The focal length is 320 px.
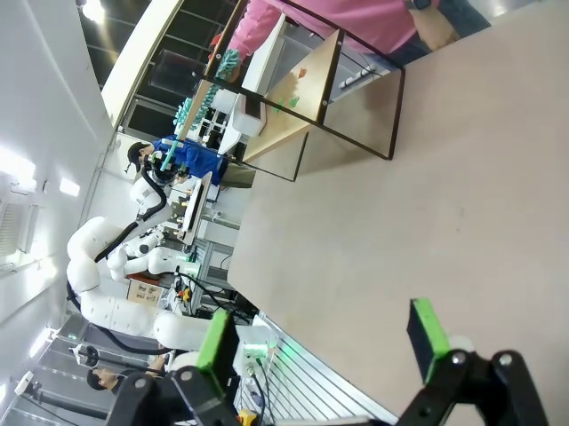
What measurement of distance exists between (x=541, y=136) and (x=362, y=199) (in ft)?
1.146

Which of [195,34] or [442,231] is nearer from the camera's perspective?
[442,231]

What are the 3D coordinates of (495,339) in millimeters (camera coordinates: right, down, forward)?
(232, 126, 273)

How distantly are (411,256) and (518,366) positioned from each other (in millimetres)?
386

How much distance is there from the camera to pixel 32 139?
2303 mm

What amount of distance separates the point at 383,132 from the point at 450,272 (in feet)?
1.008

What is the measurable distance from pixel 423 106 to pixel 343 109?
0.909ft

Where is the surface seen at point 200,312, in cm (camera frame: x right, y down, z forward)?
(-58.5, 69.2, 232.6)

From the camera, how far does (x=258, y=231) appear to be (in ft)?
3.429

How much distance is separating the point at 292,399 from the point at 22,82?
2.658 metres

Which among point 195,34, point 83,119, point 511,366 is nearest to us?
point 511,366

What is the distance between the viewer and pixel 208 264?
7.570 ft

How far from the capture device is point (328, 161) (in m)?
0.739

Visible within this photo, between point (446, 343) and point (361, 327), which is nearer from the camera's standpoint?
point (446, 343)

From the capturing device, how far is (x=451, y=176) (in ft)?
1.317

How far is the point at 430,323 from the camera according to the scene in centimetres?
10.4

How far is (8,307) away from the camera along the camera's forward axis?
2.681 metres

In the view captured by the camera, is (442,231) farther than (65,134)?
No

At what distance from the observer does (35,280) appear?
335.6 cm

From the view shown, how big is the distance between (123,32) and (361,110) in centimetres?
502.2

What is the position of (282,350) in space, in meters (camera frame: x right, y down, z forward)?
(0.012, 0.383, 0.909)

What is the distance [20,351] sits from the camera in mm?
3071

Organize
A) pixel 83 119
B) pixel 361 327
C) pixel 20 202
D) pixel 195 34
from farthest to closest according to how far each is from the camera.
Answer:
pixel 195 34 > pixel 83 119 > pixel 20 202 > pixel 361 327
